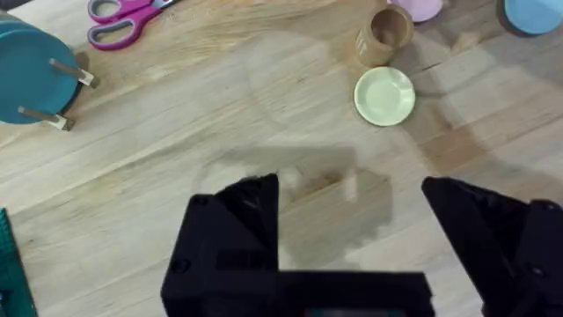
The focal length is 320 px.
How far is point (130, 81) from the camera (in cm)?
43.9
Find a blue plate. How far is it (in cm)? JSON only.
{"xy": [38, 87], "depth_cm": 38.6}
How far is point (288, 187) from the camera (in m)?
0.426
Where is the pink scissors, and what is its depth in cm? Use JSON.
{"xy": [135, 12], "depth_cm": 43.4}
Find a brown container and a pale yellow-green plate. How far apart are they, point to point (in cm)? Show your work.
Brown container: at (388, 29), depth ≈ 40.0 cm
Pale yellow-green plate: at (383, 92), depth ≈ 42.6 cm
Offset in the image plane ≈ 7.4 cm
Depth offset = 42.6 - 40.0 = 2.6 cm
Distance = sqrt(offset in the image plane^2 + depth offset^2) = sqrt(7.4^2 + 2.6^2) = 7.8 cm
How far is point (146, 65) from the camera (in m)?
0.440
